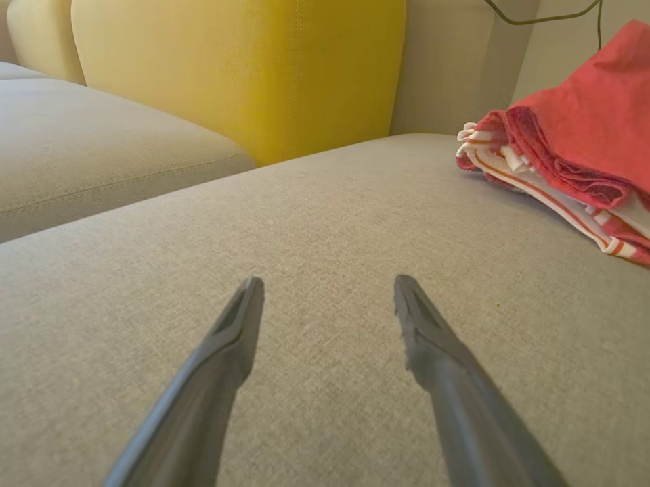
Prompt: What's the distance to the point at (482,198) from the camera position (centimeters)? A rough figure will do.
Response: Approximately 28 cm.

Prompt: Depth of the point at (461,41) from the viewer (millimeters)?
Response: Maybe 606 mm.

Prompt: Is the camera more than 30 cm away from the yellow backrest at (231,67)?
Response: yes

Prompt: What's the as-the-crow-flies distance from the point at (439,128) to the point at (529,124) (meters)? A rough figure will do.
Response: Close to 0.47 m.

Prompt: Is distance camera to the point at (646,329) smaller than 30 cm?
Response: yes

